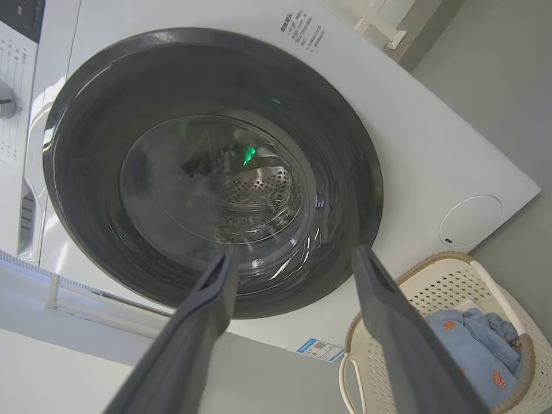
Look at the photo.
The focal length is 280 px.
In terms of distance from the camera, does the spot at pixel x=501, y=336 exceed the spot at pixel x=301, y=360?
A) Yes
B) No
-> B
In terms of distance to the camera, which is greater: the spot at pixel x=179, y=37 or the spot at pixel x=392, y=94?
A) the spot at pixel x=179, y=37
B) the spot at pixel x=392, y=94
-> B
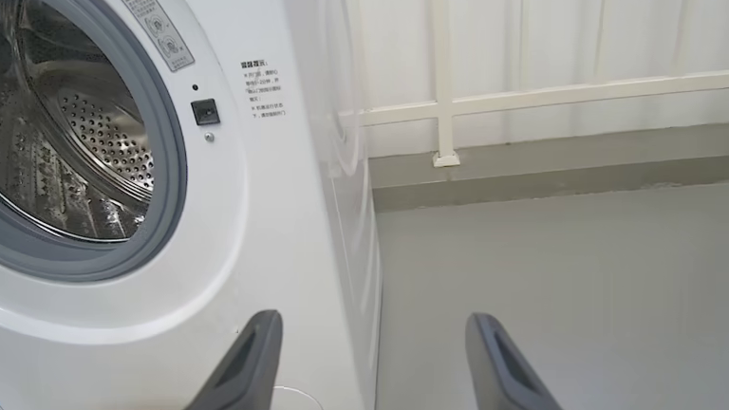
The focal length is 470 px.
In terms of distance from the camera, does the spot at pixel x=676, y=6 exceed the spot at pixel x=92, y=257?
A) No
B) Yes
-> B
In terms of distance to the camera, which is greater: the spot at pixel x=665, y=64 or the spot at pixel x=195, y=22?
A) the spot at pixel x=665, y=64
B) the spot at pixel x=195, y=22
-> A
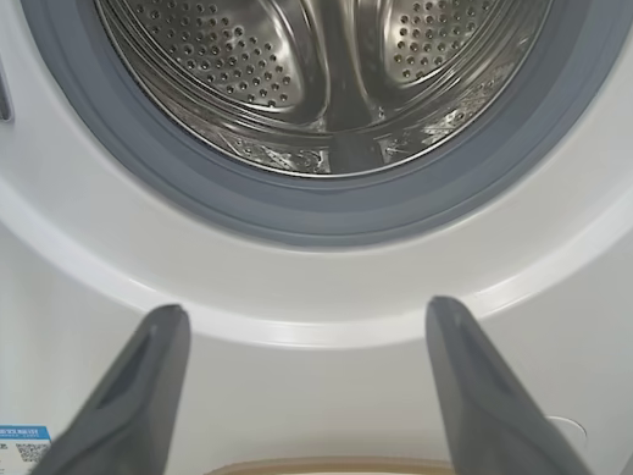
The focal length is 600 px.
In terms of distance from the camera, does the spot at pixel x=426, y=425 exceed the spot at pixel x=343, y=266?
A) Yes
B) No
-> A
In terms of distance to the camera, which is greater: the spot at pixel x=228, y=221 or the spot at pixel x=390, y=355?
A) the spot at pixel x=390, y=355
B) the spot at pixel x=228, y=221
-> A
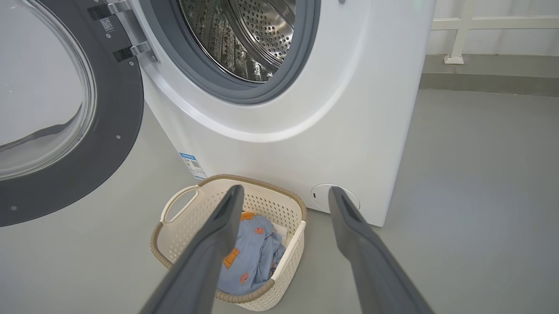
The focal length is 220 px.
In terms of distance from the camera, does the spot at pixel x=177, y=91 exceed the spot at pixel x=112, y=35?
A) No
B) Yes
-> B
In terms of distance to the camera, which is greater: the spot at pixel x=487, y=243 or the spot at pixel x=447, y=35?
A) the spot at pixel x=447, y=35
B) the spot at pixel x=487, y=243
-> A
